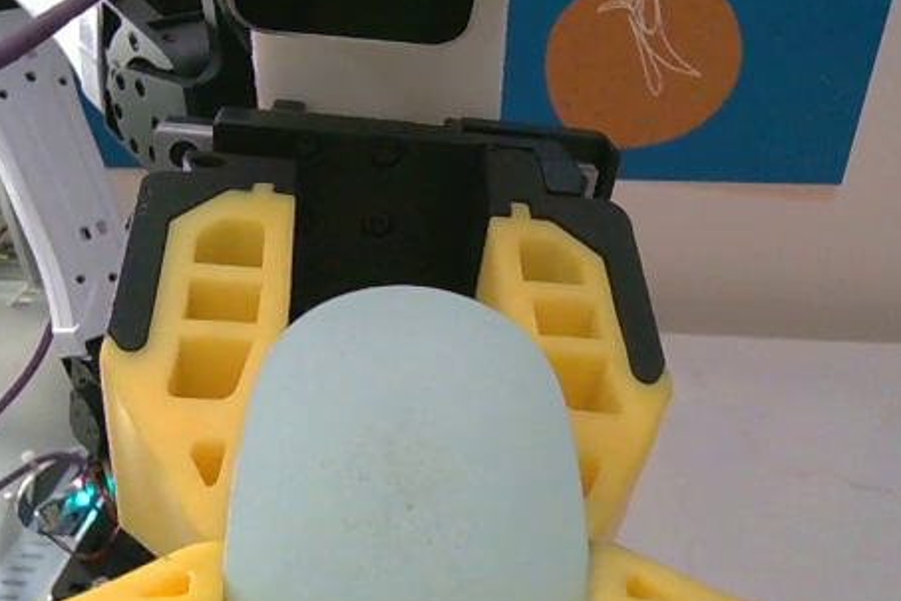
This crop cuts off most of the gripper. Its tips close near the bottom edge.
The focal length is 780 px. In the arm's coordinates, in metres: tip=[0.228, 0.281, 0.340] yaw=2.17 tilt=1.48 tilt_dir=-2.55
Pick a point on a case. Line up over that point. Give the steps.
Case: pixel (408, 530)
Where the gripper would land: (411, 591)
Error right in the picture: about -0.001 m
Error up in the picture: about -0.004 m
Picture right, in the arm's axes = (cos(yaw), sin(yaw)) = (cos(2.17), sin(2.17)) = (-0.564, 0.826)
Picture up, in the arm's axes = (-sin(yaw), cos(yaw)) = (-0.826, -0.564)
Move = error right * picture right + error up * picture up = -0.001 * (-0.564, 0.826) + (-0.004) * (-0.826, -0.564) = (0.004, 0.001) m
Target = tip + move = (0.228, 0.281) + (0.004, 0.001) = (0.232, 0.282) m
Length of the move = sqrt(0.004^2 + 0.001^2) = 0.004 m
Already lined up (within 0.02 m)? 0.004 < 0.02, so yes
